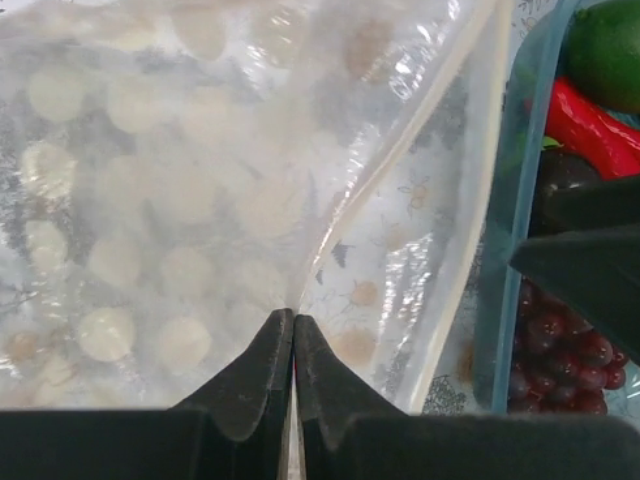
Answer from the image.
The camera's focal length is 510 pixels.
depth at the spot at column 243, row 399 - 3 in
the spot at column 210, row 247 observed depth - 12 in
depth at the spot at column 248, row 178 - 13 in
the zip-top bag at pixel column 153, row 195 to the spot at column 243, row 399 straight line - 10 in
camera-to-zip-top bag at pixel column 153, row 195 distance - 12 in
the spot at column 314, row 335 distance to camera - 5 in
